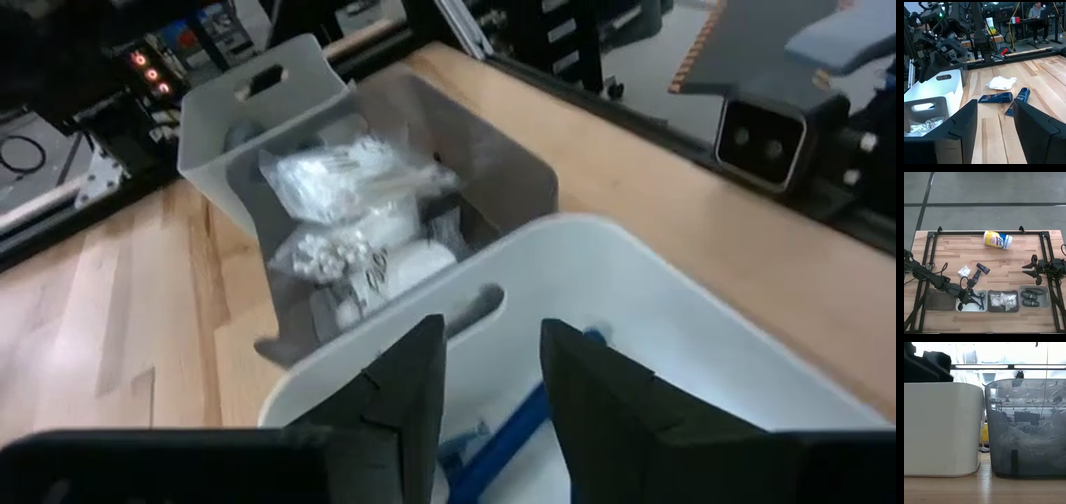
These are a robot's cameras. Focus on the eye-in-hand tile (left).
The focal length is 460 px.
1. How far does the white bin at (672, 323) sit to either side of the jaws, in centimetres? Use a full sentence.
With respect to the gripper tips, the lateral displacement of the white bin at (672, 323) is 5.4 centimetres right.
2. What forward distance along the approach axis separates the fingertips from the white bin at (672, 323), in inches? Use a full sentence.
In the pointing direction, the distance still to close between the jaws and the white bin at (672, 323) is 0.8 inches.
